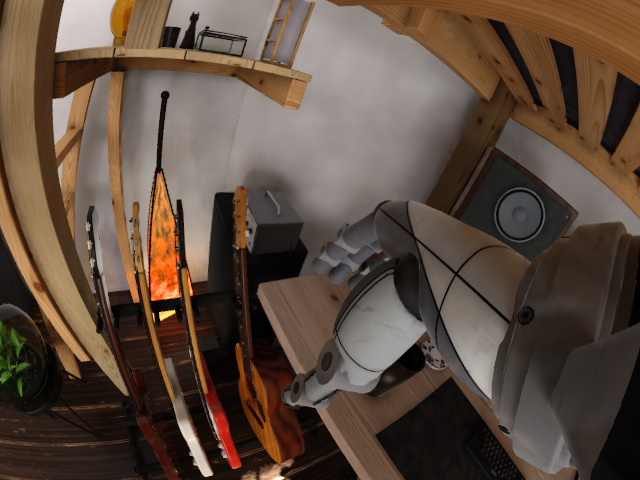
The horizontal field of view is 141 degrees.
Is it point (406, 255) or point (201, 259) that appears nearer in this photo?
point (406, 255)

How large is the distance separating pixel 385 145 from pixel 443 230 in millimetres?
1158

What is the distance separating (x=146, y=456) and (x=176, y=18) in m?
1.782

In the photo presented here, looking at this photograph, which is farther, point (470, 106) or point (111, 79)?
point (470, 106)

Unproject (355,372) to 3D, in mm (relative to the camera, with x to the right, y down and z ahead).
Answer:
(14, 52, 93)

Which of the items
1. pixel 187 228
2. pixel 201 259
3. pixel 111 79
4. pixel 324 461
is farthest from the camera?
pixel 201 259

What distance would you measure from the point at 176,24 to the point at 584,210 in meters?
1.740

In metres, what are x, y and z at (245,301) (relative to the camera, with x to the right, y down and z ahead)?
(-0.216, 0.178, 0.720)

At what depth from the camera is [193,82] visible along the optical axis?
827mm

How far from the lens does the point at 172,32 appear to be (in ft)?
1.686

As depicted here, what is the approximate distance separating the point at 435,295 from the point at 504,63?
0.819 meters

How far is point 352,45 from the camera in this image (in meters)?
0.854

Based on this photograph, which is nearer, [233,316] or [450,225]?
[450,225]

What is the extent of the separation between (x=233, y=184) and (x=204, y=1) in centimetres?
87.3

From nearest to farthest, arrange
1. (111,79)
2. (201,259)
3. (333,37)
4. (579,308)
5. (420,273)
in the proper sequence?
(579,308), (420,273), (111,79), (333,37), (201,259)

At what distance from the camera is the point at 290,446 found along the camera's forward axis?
27.43 inches

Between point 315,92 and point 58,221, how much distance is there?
3.318 ft

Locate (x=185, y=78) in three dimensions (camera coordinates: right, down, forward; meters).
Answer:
(-0.533, -0.640, 0.798)

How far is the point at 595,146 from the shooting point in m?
0.486

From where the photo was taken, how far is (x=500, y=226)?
0.616 meters

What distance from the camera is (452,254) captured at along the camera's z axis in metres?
0.069

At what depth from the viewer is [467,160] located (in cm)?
93.8

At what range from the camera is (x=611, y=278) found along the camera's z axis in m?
0.025
